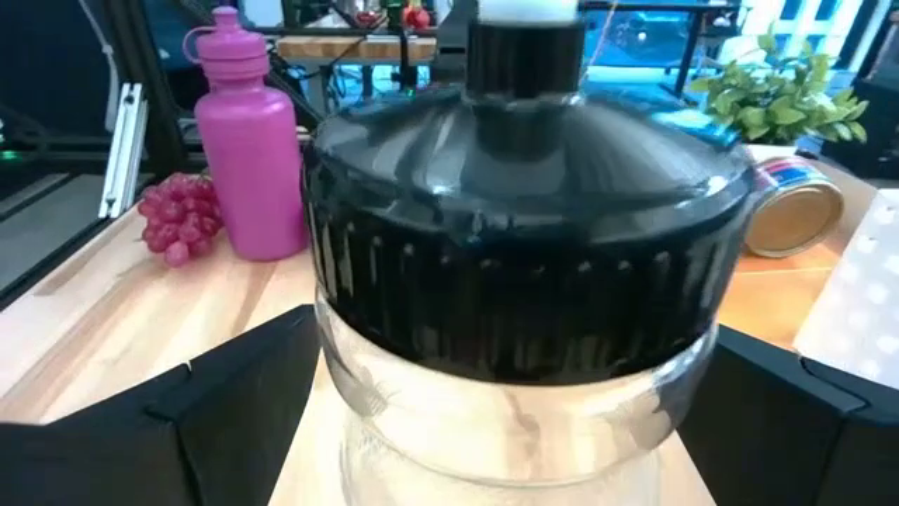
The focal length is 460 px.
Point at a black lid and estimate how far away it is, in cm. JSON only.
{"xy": [528, 222], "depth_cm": 5.3}
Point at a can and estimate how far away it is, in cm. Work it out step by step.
Pixel: (797, 215)
Edge pixels: (790, 255), (803, 159)
Apparent span = √((803 − 790)² + (255 − 159)²) = 97 px
Physical span ≈ 8.5 cm
Depth = focal length × physical span / apparent span = 460 × 8.5 / 97 = 40.3 cm
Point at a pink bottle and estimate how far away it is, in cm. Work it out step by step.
Pixel: (245, 111)
Edge pixels: (204, 145), (293, 121)
Apparent span = √((293 − 204)² + (145 − 121)²) = 92 px
Physical span ≈ 7.0 cm
Depth = focal length × physical span / apparent span = 460 × 7.0 / 92 = 35.0 cm
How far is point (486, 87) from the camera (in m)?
0.068
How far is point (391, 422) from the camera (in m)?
0.075
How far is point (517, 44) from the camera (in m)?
0.063
